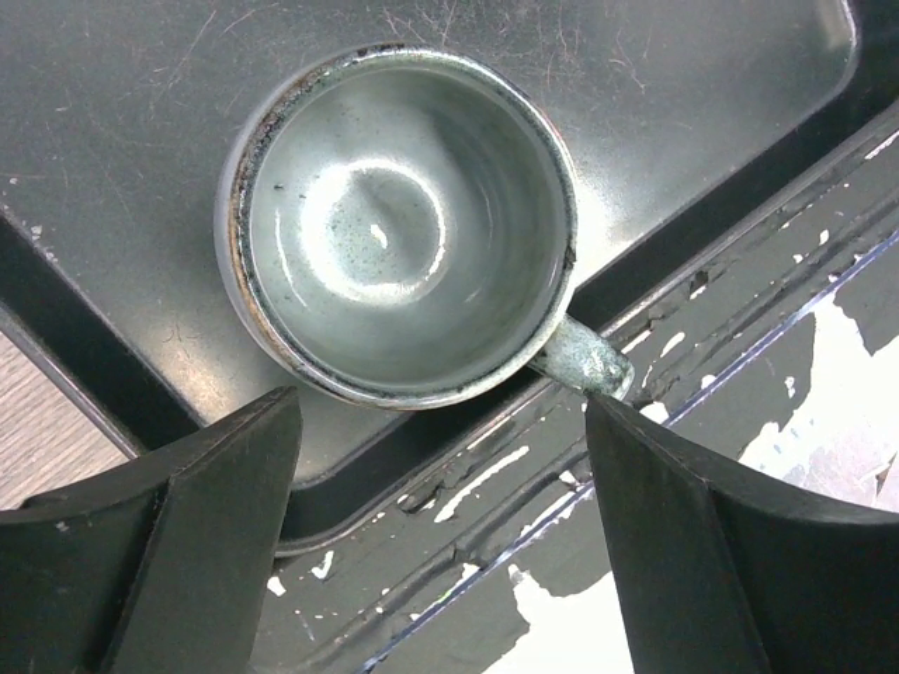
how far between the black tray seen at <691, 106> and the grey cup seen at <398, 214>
approximately 13.0 cm
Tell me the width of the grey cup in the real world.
approximately 8.0 cm
